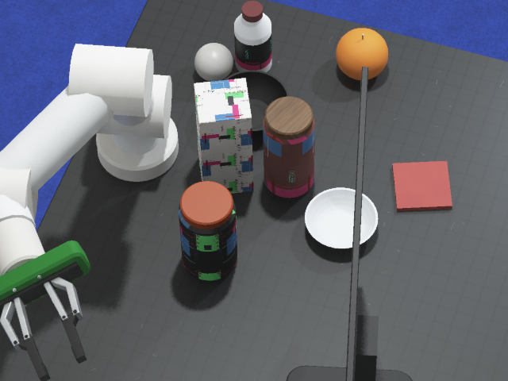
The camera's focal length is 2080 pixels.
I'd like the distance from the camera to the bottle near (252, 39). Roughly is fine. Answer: 3.0 m
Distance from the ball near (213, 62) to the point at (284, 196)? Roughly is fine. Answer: 0.2 m
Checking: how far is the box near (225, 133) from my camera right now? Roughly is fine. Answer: 2.8 m
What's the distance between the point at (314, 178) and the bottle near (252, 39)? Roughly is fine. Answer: 0.2 m
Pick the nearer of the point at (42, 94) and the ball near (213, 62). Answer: the ball near (213, 62)
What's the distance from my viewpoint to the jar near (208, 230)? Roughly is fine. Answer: 2.8 m
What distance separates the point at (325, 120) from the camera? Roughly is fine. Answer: 3.0 m
